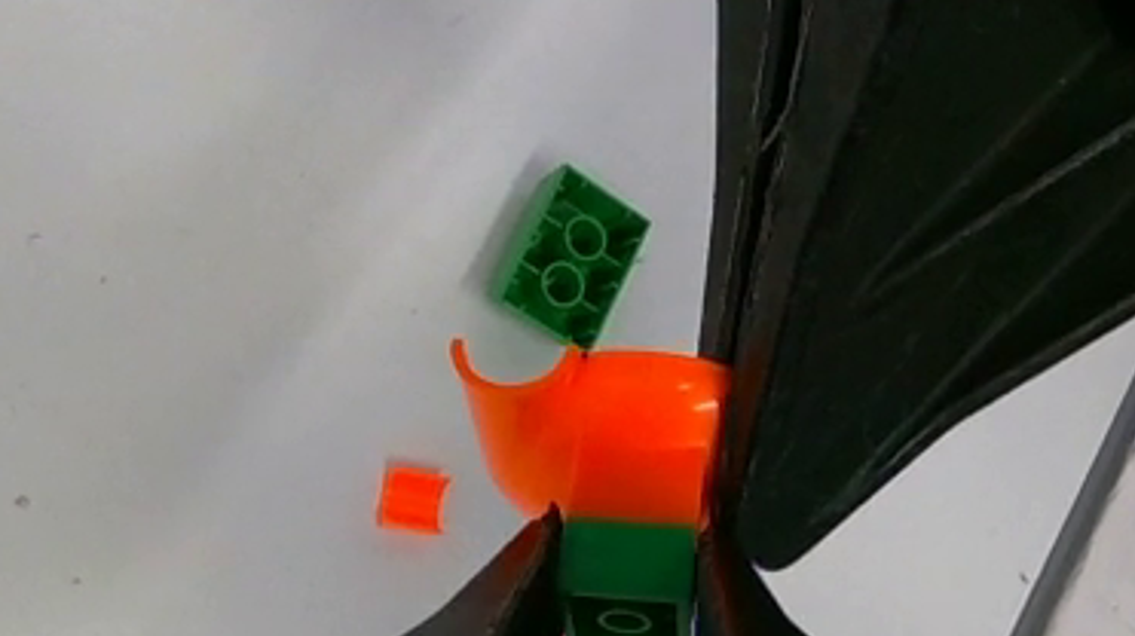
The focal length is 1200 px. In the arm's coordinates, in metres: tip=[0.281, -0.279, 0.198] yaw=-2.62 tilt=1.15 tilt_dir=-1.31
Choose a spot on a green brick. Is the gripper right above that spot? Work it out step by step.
Green brick: at (628, 634)
Going straight down, the gripper lands at: (624, 544)
Error right in the picture ~ -0.001 m
Error up in the picture ~ -0.011 m
Picture right, in the arm's axes = (cos(yaw), sin(yaw)) = (cos(-2.62), sin(-2.62)) = (-0.867, -0.498)
Picture up, in the arm's axes = (-sin(yaw), cos(yaw)) = (0.498, -0.867)
Move = error right * picture right + error up * picture up = -0.001 * (-0.867, -0.498) + (-0.011) * (0.498, -0.867) = (-0.005, 0.010) m
Target = tip + move = (0.281, -0.279) + (-0.005, 0.010) = (0.276, -0.269) m
Distance to move = sqrt((-0.005)**2 + 0.010**2) = 0.011 m
Lined up (within 0.02 m)? 0.011 < 0.02, so yes
